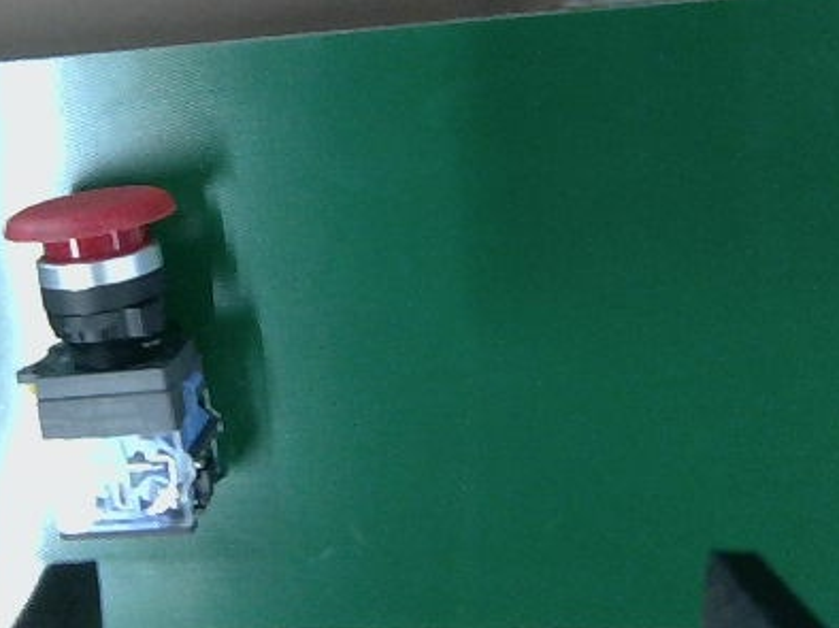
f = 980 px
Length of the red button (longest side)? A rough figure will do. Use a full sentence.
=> The maximum extent of the red button is roughly 4 cm.
